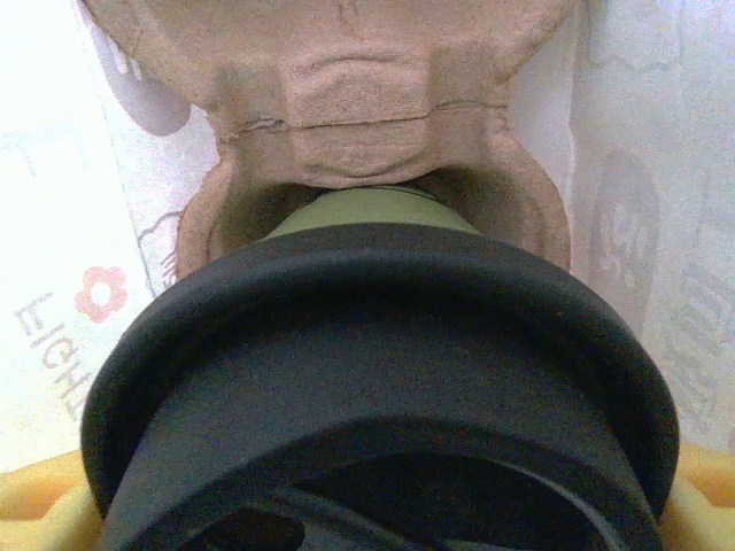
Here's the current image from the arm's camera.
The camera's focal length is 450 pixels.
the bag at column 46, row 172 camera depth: 15.0 cm
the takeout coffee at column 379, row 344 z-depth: 5.5 cm
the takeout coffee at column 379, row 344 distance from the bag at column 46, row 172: 15.3 cm
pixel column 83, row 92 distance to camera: 13.9 cm
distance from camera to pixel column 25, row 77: 13.7 cm
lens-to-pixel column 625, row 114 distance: 14.4 cm
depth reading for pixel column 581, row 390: 6.4 cm
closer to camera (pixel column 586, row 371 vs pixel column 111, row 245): Pixel column 586, row 371
